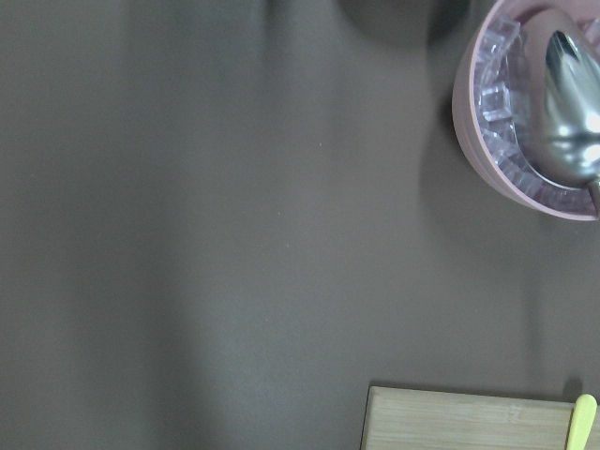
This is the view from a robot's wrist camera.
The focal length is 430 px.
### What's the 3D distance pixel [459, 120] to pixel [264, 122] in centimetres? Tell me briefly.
Close to 16.9 centimeters.

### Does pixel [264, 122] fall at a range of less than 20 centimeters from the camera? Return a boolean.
False

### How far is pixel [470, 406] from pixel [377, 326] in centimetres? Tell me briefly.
12.1 centimeters

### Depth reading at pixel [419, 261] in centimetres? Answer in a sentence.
The depth is 41.8 centimeters.

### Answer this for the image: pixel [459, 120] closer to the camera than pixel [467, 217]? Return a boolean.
True

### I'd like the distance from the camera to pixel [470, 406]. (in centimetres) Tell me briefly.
About 42.1 centimeters.

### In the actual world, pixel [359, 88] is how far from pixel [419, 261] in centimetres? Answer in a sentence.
That's roughly 17.4 centimeters.

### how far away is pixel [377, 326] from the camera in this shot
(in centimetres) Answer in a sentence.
Its depth is about 41.4 centimeters.

